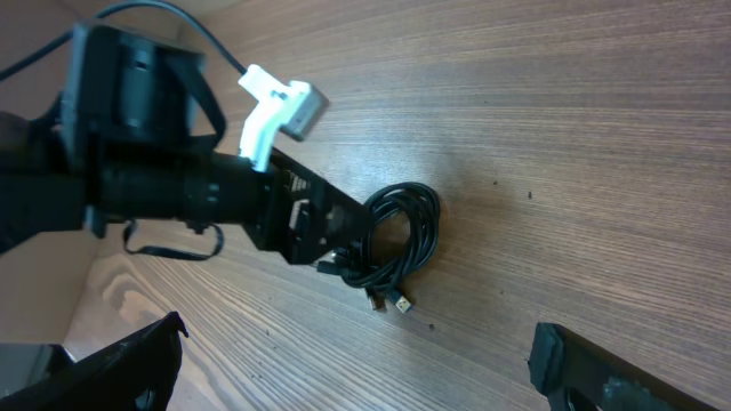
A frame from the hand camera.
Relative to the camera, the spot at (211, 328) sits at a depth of 522 mm.
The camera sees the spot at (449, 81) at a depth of 400 mm.
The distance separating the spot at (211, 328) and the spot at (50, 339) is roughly 543 mm.
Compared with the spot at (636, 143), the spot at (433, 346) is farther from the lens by 50 mm.
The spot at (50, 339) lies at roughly 790 mm from the camera.
